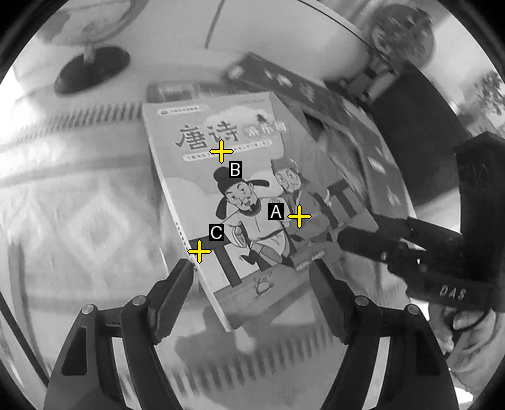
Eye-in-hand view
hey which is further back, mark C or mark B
mark B
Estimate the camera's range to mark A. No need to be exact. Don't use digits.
sixteen centimetres
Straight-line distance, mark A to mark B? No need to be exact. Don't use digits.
nine centimetres
